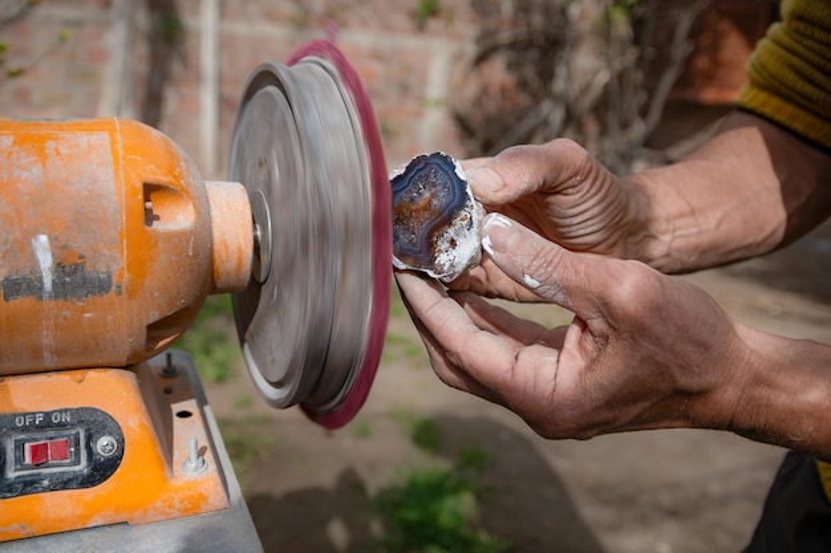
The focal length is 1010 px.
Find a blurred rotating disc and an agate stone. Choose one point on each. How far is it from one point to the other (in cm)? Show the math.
Blurred rotating disc: pixel (313, 235), depth ≈ 49.3 cm
Agate stone: pixel (434, 218), depth ≈ 55.3 cm
Difference in the image plane ≈ 6.1 cm
Depth difference = 55.3 − 49.3 = 6.0 cm
Straight-line distance = √(difference in the image plane² + depth difference²) = √(6.1² + 6.0²) = 8.6 cm
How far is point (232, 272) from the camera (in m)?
0.54
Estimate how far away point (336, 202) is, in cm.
48.1
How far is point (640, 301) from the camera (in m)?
0.48
